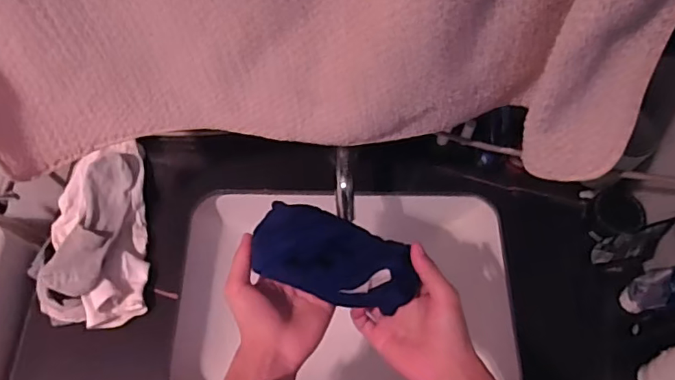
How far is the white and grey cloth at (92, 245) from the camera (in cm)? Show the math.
Edges: (93, 151), (100, 329)
True size ≈ 22.8 cm
Apparent size = √((100 - 93)² + (329 - 151)²) = 178 px
Focal length ≈ 520 px
Distance from the camera = focal length × true size / apparent size = 520 × 22.8 / 178 = 66.6 cm
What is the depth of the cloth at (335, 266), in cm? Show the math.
Edges: (255, 228), (418, 292)
True size ≈ 16.7 cm
Apparent size = √((418 - 255)² + (292 - 228)²) = 175 px
Distance from the camera = focal length × true size / apparent size = 520 × 16.7 / 175 = 49.6 cm
